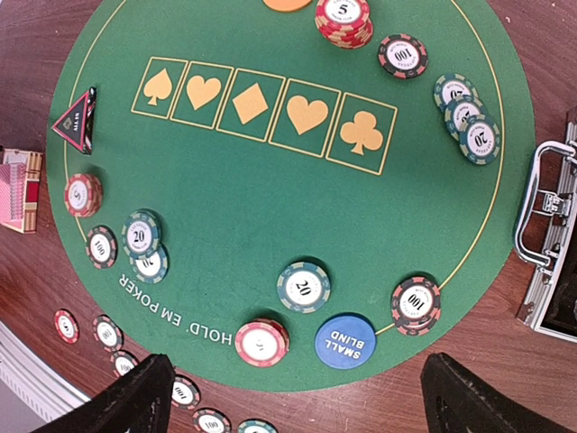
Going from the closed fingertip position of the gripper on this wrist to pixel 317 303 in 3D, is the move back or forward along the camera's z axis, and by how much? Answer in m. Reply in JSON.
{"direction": "forward", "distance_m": 0.131}

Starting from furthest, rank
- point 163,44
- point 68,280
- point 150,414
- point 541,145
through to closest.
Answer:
point 68,280
point 163,44
point 541,145
point 150,414

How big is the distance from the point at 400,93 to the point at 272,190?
12.7cm

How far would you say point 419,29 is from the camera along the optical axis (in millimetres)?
213

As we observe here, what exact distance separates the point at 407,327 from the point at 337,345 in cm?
5.7

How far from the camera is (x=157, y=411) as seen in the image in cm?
8.3

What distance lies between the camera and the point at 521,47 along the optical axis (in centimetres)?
20.3

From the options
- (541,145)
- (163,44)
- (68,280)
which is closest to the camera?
(541,145)

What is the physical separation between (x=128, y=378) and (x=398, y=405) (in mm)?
244

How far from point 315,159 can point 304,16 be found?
127 millimetres

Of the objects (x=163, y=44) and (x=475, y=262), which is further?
(x=163, y=44)

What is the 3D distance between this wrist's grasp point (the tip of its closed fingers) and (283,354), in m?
0.144

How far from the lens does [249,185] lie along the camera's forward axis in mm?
233

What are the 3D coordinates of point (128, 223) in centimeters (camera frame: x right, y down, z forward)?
(-14.2, 0.8, 23.8)

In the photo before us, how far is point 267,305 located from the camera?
9.24 inches

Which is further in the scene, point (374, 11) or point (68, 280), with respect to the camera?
point (68, 280)

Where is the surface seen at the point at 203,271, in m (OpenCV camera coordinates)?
(-0.073, 0.047, 0.240)

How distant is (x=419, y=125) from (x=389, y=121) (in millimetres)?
25

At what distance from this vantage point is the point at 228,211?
0.773 ft

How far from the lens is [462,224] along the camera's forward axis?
0.215 m

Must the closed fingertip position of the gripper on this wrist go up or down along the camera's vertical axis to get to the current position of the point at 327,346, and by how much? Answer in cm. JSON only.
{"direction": "down", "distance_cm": 5.1}

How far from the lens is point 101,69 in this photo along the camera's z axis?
247 millimetres

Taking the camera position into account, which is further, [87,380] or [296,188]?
[87,380]

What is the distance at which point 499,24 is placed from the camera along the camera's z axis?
0.203m

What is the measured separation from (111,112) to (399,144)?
0.260m

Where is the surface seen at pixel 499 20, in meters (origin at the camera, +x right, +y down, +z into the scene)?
(0.195, -0.183, 0.203)

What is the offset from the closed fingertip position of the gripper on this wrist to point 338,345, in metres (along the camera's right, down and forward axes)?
(0.034, 0.049, 0.133)
